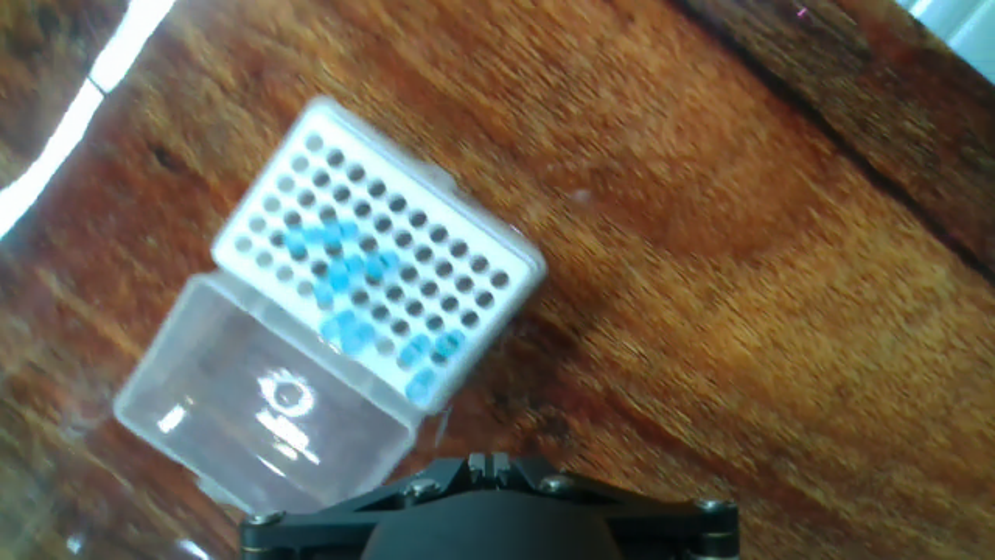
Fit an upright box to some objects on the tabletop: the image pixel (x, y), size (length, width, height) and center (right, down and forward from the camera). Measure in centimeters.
- white pipette tip box: [355, 291]; [18.8, 12.2, 6.3]; [-8.0, 2.8, 32.5] cm

